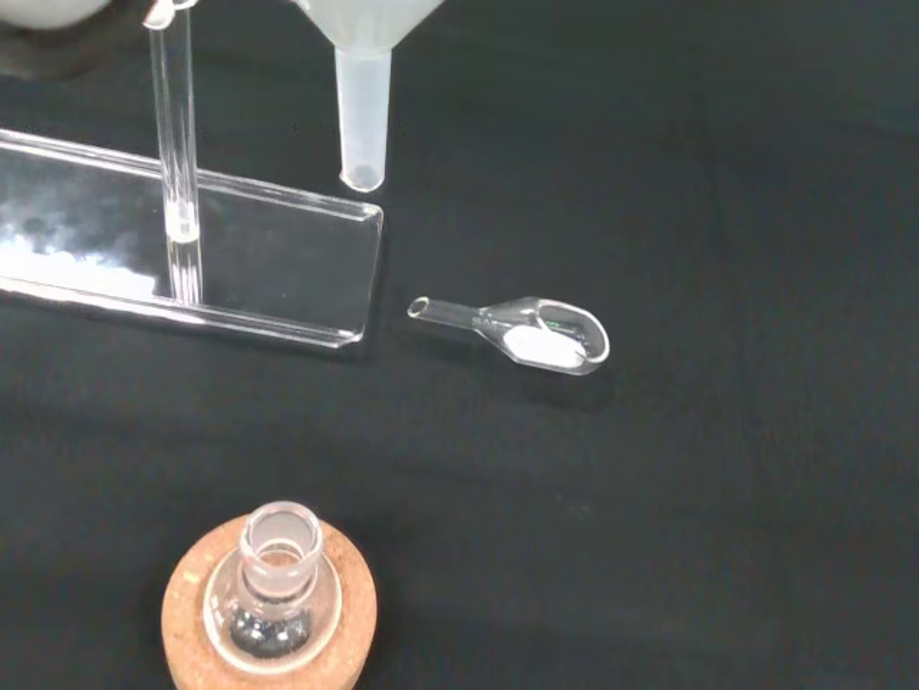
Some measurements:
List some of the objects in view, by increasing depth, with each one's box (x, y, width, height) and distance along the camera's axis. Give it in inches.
1. clear glass flask: [202, 502, 140, 172]; 12.0 in
2. round cork ring: [161, 516, 215, 174]; 12.3 in
3. clear acrylic stand: [0, 0, 383, 349]; 17.9 in
4. clear glass scoop: [408, 298, 201, 77]; 18.1 in

